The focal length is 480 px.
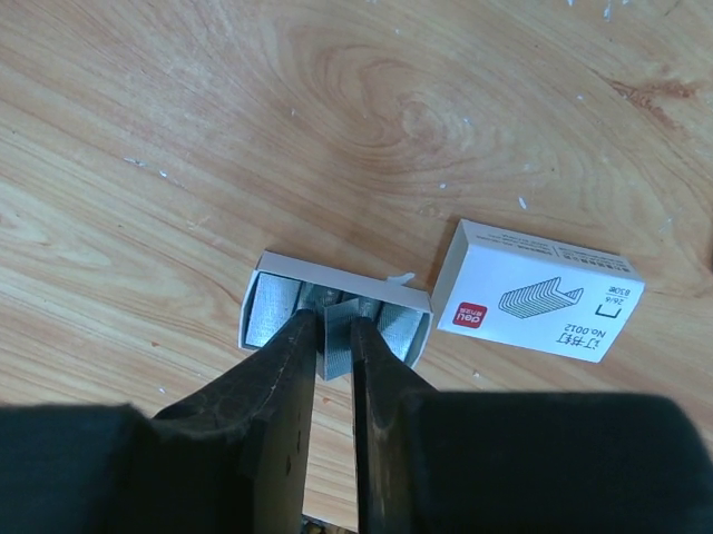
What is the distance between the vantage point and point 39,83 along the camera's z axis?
0.127 m

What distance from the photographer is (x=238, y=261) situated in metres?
0.152

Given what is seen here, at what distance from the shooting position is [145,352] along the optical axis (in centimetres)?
16.8

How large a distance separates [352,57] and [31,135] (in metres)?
0.094

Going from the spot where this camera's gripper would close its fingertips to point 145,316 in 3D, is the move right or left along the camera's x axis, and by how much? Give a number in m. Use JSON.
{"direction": "left", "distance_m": 0.064}

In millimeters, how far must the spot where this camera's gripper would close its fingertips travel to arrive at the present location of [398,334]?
21

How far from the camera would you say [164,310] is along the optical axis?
0.160 meters

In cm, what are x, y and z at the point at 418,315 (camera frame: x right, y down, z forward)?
(1.9, 1.5, 14.8)

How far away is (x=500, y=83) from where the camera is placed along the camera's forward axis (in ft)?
0.419

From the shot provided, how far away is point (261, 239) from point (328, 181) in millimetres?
28

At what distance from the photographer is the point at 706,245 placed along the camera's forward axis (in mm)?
149

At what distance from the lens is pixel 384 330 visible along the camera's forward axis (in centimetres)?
14.9

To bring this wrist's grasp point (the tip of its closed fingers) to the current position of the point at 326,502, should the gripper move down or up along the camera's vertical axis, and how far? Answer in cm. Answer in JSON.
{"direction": "down", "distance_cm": 8.4}

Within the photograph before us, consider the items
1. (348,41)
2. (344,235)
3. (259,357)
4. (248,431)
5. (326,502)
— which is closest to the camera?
(248,431)

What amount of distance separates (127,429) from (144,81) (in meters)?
0.119

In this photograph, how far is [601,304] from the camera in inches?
5.48

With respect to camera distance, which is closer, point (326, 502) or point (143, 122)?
point (143, 122)

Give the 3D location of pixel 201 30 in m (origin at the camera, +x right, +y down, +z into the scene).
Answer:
(-0.040, -0.061, 0.122)

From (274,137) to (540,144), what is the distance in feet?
0.247

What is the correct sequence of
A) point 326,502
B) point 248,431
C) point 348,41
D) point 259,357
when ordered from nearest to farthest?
point 248,431
point 259,357
point 348,41
point 326,502

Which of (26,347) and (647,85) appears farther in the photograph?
(26,347)

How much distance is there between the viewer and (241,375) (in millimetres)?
93

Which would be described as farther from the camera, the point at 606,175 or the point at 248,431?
the point at 606,175

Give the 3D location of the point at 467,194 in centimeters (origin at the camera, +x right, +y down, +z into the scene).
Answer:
(3.3, -2.2, 14.2)

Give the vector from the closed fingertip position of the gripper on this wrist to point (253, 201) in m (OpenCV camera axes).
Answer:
(-0.023, -0.037, -0.006)

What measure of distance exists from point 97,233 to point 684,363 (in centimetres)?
20.4
